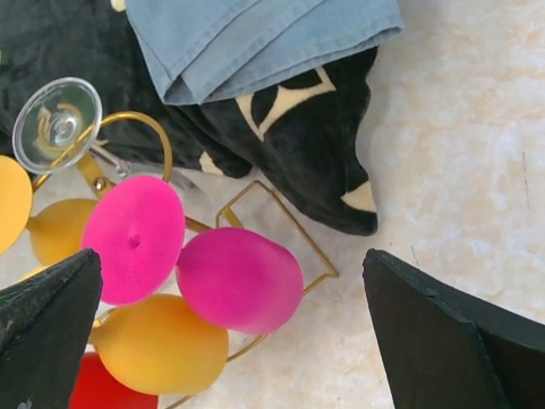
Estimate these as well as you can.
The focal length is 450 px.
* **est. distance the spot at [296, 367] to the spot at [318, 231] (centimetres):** 16.5
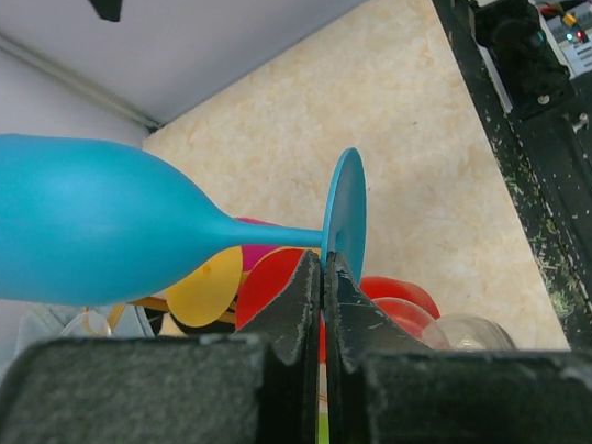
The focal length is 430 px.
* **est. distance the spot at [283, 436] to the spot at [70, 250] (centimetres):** 10.5
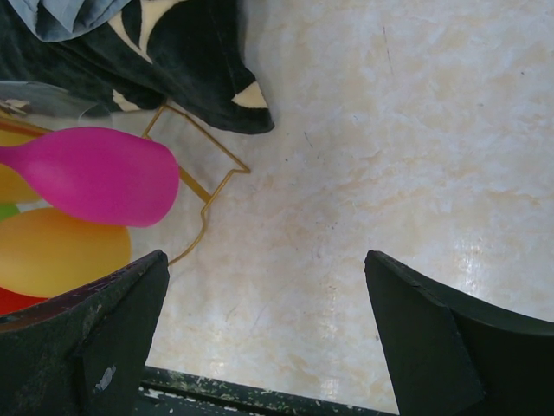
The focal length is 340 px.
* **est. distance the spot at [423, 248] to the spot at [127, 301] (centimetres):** 36.0
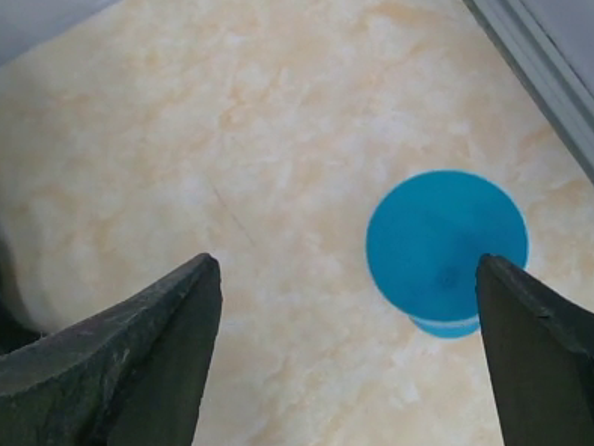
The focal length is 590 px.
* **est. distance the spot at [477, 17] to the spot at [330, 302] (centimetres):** 28.9
